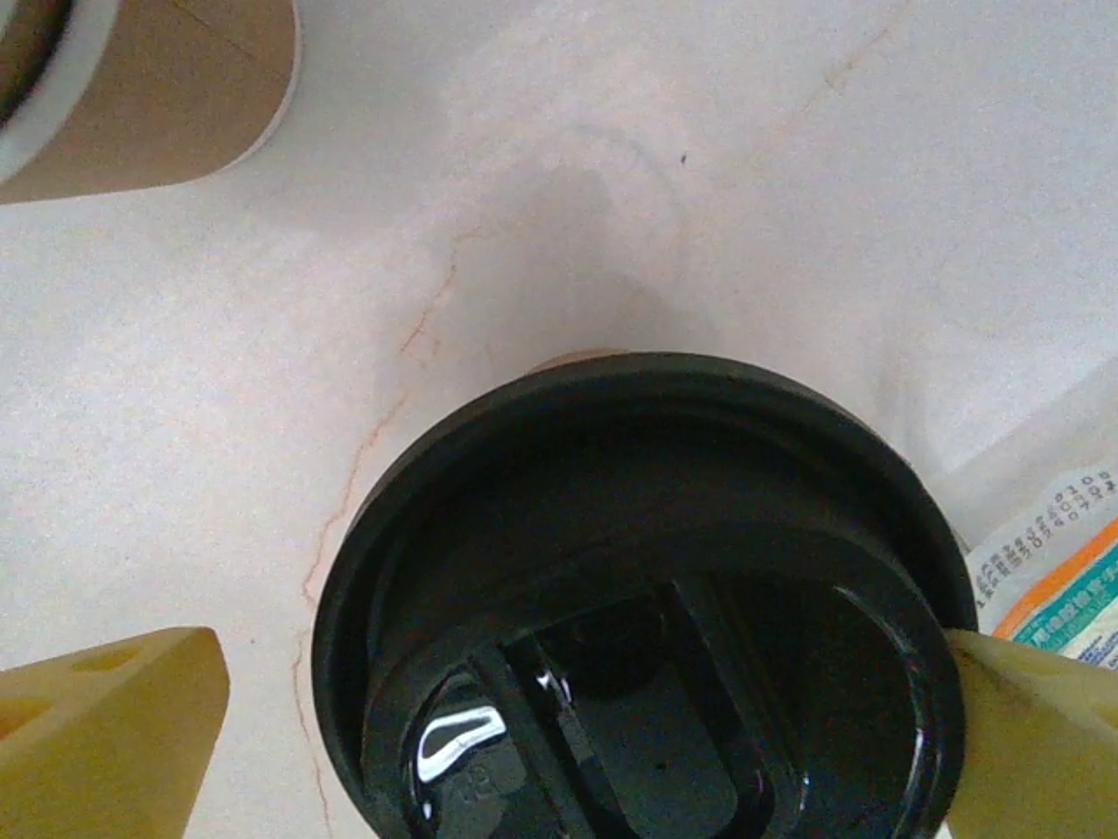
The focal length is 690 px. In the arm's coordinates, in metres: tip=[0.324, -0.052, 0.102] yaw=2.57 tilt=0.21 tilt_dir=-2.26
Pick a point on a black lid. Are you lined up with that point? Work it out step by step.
Black lid: at (647, 525)
Where the gripper would land: (565, 665)
Gap right in the image ≈ 0.008 m
Gap up in the image ≈ 0.029 m
Image right, in the arm's axes = (cos(yaw), sin(yaw)) = (cos(2.57), sin(2.57)) = (-0.841, 0.541)
Image up, in the arm's axes = (-sin(yaw), cos(yaw)) = (-0.541, -0.841)
Move = gap right × image right + gap up × image up = 0.008 × (-0.841, 0.541) + 0.029 × (-0.541, -0.841) = (-0.022, -0.020) m
New position = tip + move = (0.324, -0.052) + (-0.022, -0.020) = (0.302, -0.072) m
Distance to move = √((-0.022)² + (-0.020)²) = 0.030 m
Lined up (within 0.02 m)? 0.030 ≥ 0.02, so no
